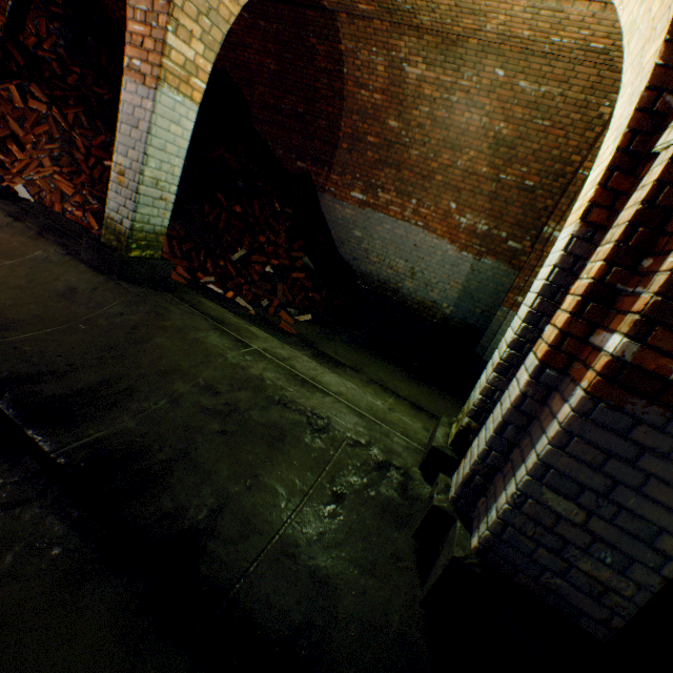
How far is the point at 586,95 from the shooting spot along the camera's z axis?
4680mm

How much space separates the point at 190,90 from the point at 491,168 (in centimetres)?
515

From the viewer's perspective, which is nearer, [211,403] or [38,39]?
[211,403]

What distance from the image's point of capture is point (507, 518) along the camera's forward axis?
1670mm

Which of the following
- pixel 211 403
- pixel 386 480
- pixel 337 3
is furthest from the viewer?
pixel 337 3

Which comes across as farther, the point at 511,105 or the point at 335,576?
the point at 511,105

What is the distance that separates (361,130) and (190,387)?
658 cm

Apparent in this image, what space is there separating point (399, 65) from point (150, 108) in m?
4.61

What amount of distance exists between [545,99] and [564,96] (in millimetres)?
245

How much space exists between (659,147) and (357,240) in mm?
6295

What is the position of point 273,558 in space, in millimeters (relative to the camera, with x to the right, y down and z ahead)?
(-333, 1185, 1793)

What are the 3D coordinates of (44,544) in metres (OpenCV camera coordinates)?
(-1.38, 0.98, 1.59)

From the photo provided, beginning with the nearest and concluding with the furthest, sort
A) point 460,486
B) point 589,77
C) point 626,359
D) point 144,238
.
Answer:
1. point 626,359
2. point 460,486
3. point 144,238
4. point 589,77

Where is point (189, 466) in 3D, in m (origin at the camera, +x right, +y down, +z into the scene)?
(-0.92, 0.81, 2.11)

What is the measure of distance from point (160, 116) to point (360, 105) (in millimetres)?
4843

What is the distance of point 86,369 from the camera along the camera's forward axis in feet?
8.30

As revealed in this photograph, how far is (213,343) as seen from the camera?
3014 mm

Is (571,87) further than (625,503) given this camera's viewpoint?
Yes

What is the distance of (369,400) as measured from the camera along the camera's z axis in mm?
3174

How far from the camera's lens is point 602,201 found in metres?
1.87

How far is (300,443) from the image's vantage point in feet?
7.98

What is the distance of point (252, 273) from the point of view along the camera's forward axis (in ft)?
21.1

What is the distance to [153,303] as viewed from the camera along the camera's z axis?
3283mm
